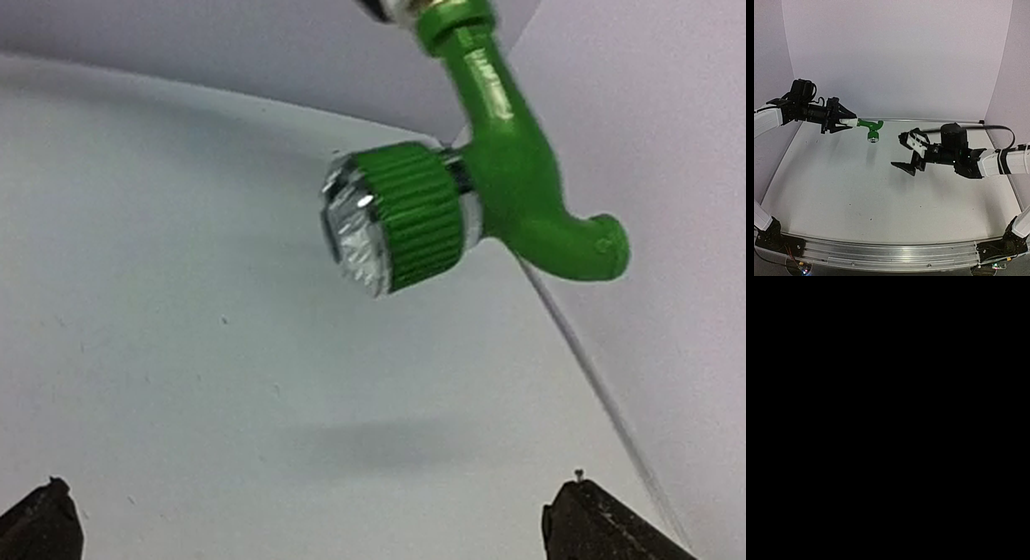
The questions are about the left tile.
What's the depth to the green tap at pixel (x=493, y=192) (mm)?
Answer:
162 millimeters
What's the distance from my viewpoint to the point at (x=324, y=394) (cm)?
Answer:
41 centimeters
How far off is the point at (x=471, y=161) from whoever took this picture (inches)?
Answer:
6 inches
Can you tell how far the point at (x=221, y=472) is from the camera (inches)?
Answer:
13 inches
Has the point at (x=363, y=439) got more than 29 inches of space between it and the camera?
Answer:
No
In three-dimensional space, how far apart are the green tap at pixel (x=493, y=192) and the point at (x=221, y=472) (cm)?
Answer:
25 centimeters
